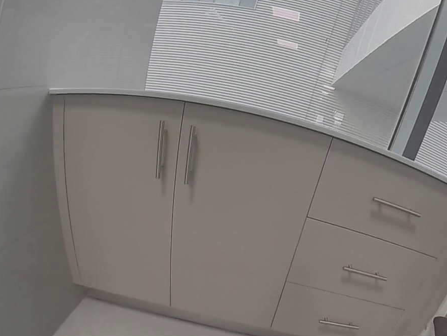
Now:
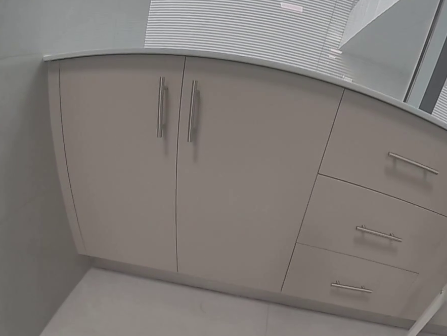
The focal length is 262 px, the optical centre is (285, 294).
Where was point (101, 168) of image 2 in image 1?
[100, 203]
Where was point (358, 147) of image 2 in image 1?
[345, 192]
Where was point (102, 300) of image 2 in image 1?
[95, 330]
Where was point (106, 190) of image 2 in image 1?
[105, 225]
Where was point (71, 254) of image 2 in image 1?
[67, 283]
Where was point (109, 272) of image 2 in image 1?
[103, 302]
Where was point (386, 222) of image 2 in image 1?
[372, 262]
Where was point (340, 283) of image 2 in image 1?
[328, 320]
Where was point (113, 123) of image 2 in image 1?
[114, 162]
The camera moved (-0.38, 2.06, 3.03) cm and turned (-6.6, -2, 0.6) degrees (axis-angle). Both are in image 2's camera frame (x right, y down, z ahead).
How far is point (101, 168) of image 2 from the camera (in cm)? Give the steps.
Match in image 1: (100, 203)
Lens distortion: too large to triangulate
Depth by eye: about 61.5 cm
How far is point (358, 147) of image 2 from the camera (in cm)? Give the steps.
Match in image 1: (345, 192)
Lens distortion: too large to triangulate
Depth by eye: about 58.7 cm
